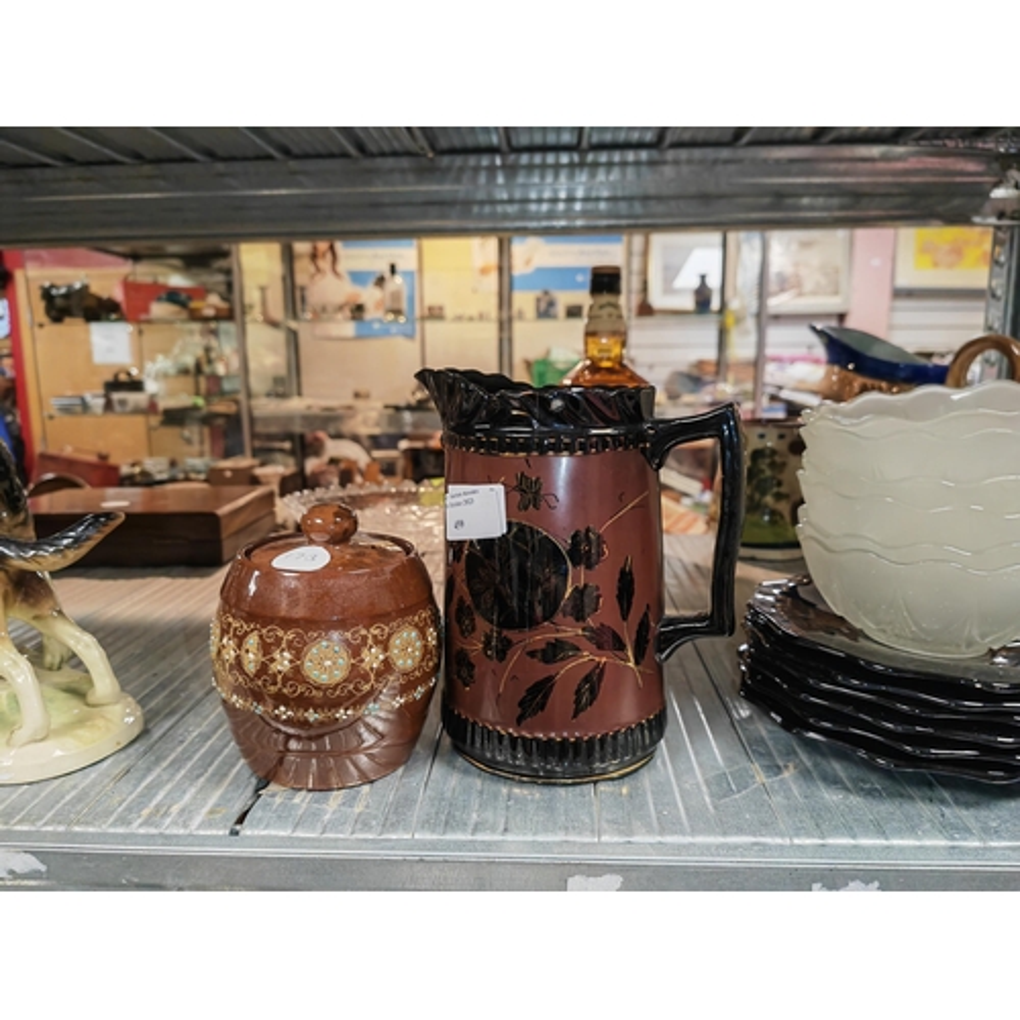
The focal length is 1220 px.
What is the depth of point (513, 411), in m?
0.627
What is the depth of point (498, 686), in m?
0.650
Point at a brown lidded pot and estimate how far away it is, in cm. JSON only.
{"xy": [327, 651], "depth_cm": 62.3}
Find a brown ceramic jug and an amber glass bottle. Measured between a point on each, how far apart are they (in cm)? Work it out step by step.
Brown ceramic jug: at (564, 574), depth ≈ 63.4 cm
Amber glass bottle: at (604, 335), depth ≈ 101.5 cm
Gap across the image ≈ 18.6 cm
Depth gap = 101.5 − 63.4 = 38.1 cm
Distance = √(gap across the image² + depth gap²) = √(18.6² + 38.1²) = 42.4 cm
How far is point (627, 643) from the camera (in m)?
0.651
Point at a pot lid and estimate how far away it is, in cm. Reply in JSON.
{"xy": [333, 547], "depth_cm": 65.5}
